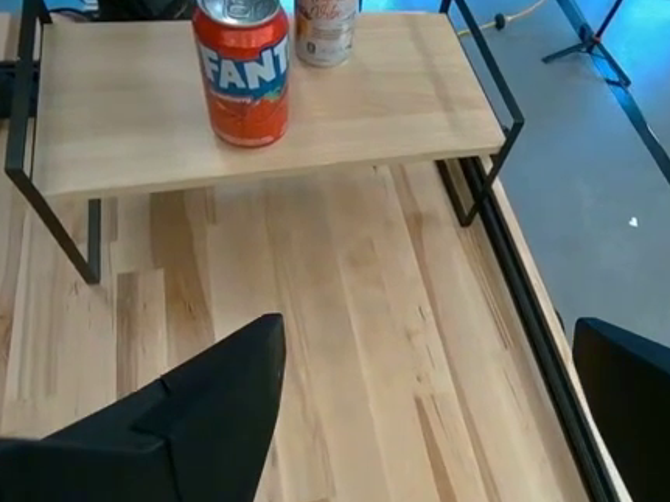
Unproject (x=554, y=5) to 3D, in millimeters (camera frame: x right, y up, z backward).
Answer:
(1069, 1202, -2336)

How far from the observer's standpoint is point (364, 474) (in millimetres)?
452

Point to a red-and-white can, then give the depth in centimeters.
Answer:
(327, 17), 44.8 centimeters

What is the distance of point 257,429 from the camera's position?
8.9 centimetres

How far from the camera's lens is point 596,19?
7.492 ft

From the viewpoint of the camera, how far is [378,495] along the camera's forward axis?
1.458 feet

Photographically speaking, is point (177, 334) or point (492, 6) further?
point (492, 6)

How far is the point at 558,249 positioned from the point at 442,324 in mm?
1265

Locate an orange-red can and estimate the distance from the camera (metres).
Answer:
[241, 62], 0.357 metres

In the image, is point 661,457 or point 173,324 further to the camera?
point 173,324

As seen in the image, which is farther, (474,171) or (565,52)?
(565,52)

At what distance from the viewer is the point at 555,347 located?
1.668 feet

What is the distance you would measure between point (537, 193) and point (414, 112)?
1.42 metres

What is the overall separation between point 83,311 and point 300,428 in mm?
237

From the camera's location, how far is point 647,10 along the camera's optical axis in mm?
2391

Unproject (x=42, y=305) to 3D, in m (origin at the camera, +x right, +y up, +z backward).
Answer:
(-0.276, -0.052, -0.514)

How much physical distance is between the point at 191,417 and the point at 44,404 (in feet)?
1.57

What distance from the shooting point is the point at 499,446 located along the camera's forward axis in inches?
18.47

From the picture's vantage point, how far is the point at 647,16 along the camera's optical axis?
7.741 feet
